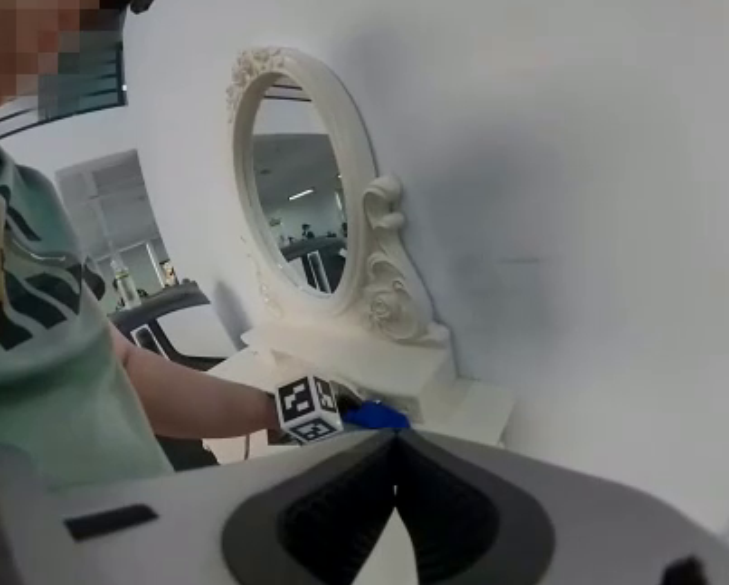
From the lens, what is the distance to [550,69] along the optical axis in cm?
25.1

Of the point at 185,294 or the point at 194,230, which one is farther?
the point at 194,230

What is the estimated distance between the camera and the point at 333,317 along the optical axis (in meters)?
0.707

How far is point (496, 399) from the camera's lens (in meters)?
0.467

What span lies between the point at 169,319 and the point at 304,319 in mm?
637

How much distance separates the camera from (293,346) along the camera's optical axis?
0.735 meters

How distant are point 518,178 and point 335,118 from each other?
0.334 m

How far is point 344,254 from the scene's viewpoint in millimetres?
642

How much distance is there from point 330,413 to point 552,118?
0.505m

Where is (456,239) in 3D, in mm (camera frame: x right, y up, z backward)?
(158, 91, -448)

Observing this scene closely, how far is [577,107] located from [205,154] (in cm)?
121.0

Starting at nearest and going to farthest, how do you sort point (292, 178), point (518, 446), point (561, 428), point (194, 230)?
point (561, 428) < point (518, 446) < point (292, 178) < point (194, 230)

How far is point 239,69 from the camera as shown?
0.539 m

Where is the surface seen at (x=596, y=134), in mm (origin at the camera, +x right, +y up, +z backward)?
(291, 207, -249)

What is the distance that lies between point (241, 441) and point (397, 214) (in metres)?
0.588

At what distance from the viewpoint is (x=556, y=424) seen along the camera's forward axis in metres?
0.434

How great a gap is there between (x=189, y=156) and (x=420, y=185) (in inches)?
47.76

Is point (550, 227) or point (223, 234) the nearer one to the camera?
point (550, 227)

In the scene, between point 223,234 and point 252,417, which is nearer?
point 252,417

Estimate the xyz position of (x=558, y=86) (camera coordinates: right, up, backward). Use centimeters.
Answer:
(24.6, 27.6, -25.5)

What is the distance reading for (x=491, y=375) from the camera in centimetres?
50.2

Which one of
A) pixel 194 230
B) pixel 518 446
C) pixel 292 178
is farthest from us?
pixel 194 230

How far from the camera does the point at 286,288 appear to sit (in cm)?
82.1
